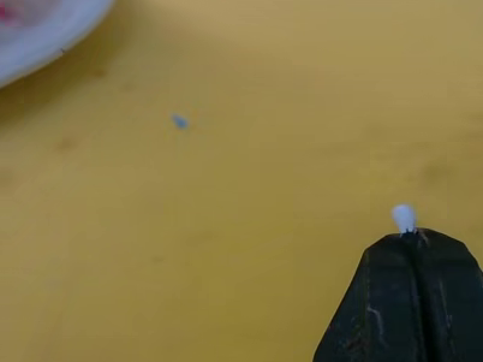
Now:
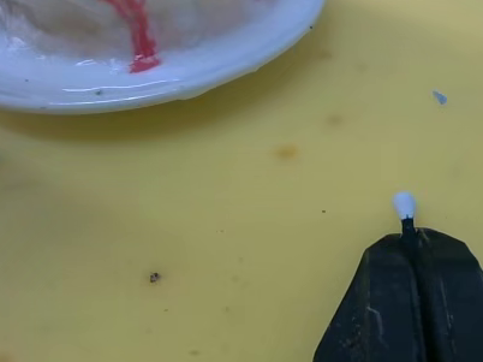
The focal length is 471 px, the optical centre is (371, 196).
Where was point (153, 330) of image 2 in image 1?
out of view
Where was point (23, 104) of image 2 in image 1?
out of view
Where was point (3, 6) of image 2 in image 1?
out of view
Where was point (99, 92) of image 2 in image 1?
out of view
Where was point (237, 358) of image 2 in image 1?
out of view
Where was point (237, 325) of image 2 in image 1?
out of view
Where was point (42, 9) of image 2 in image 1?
out of view
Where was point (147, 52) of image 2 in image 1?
out of view
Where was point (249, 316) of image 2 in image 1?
out of view
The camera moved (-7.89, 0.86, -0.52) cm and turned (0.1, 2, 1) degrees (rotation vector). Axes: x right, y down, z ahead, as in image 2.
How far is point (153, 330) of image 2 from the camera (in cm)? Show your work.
Same point in image 1: out of view, so can't triangulate
Estimated depth ~ 9.2 cm
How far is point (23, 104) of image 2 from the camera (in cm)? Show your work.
Same point in image 1: out of view, so can't triangulate
Estimated depth ~ 11.5 cm
